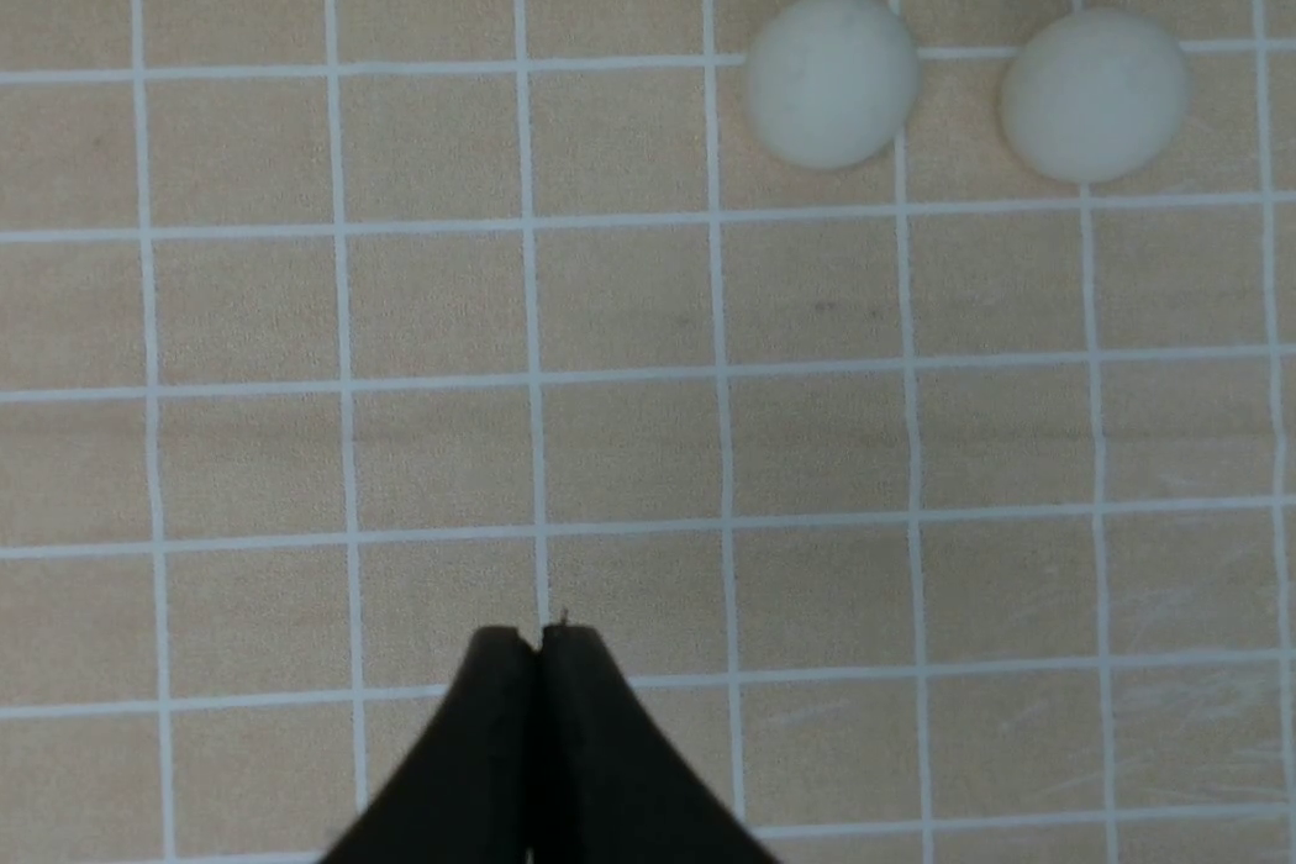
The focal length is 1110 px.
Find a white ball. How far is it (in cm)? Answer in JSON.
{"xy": [832, 57], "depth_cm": 24.8}
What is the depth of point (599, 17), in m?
0.282
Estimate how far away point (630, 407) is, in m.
0.282
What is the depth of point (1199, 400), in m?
0.288
